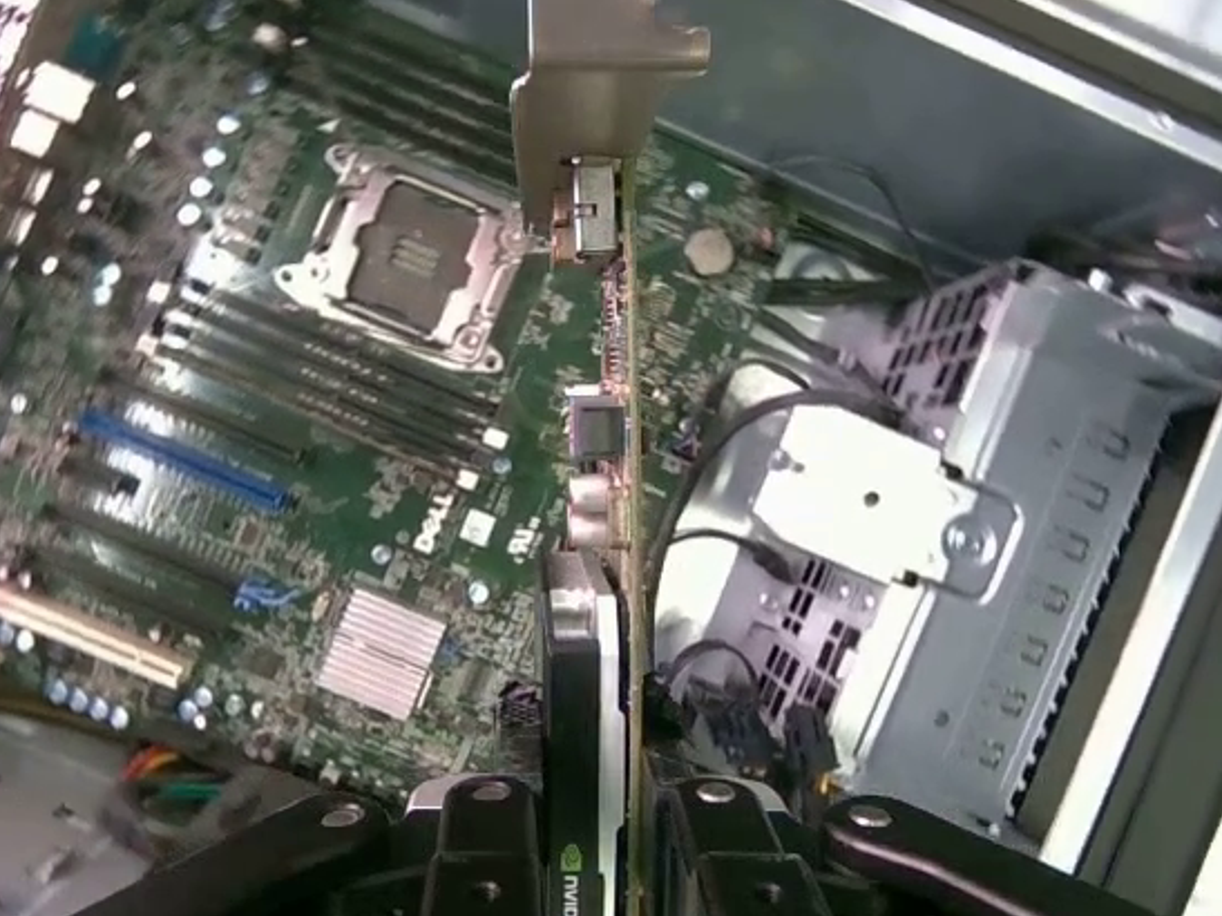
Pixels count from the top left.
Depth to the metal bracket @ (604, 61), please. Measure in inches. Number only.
4.6
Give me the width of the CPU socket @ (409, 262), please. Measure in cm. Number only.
8.4
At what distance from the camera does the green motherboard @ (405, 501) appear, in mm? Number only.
372
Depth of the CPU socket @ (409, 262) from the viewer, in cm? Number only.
37.0
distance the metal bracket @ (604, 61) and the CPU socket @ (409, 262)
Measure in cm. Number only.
26.3
